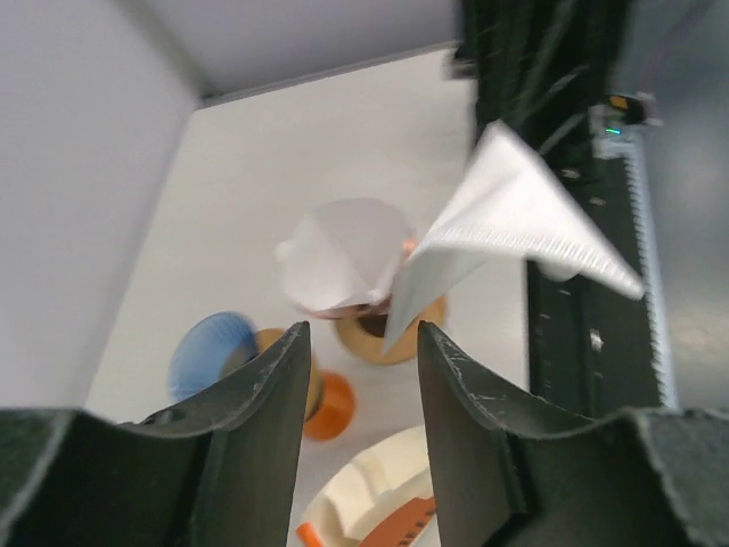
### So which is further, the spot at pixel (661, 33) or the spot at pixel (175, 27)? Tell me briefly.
It's the spot at pixel (175, 27).

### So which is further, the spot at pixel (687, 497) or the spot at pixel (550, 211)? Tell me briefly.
It's the spot at pixel (550, 211).

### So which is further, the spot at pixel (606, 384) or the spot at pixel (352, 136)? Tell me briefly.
It's the spot at pixel (352, 136).

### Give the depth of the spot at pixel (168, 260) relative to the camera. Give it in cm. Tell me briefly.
81.4 centimetres or so.

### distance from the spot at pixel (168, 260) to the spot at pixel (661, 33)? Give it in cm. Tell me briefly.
I'd say 87.0 centimetres.

